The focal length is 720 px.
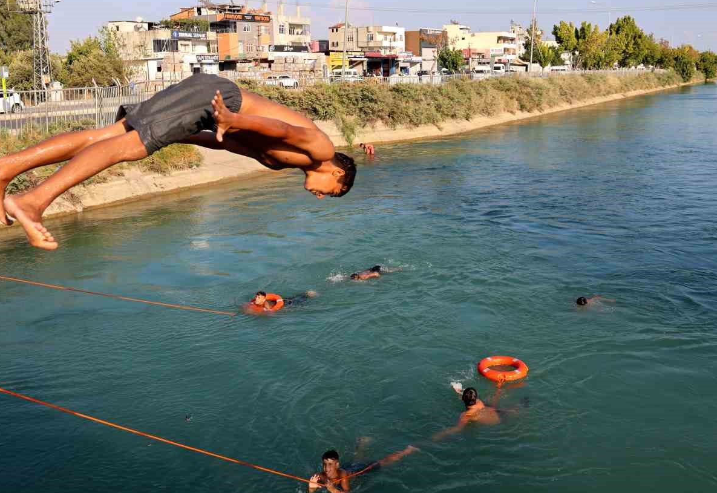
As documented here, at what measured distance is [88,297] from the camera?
1680 centimetres

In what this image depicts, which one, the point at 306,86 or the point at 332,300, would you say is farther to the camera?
the point at 306,86

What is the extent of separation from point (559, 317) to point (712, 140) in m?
37.1

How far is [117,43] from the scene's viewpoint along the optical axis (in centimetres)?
7149

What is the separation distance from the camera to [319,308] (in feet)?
52.6

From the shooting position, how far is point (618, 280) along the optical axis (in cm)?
1799

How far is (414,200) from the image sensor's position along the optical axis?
27.9 metres

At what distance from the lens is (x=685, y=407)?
39.0 ft

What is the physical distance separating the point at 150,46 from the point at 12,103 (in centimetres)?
5082

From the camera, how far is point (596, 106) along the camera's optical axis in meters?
81.0

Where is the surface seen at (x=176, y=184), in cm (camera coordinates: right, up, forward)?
(-767, 263, 3015)

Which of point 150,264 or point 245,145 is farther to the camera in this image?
point 150,264

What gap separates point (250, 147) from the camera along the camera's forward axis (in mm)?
6801

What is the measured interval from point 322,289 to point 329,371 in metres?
4.60

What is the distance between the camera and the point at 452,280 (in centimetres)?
1779

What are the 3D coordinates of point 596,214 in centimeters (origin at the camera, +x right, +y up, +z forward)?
(823, 112, 2565)

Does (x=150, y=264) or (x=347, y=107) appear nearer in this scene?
(x=150, y=264)

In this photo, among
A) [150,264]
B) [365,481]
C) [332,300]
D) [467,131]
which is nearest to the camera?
[365,481]

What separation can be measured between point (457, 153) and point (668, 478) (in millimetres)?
32502

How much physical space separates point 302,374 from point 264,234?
10402 mm

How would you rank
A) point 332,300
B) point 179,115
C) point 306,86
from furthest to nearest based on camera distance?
point 306,86 → point 332,300 → point 179,115

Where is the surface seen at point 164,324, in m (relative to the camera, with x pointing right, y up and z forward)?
(-4.09, -1.65, 15.15)

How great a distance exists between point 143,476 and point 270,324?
5.71 metres
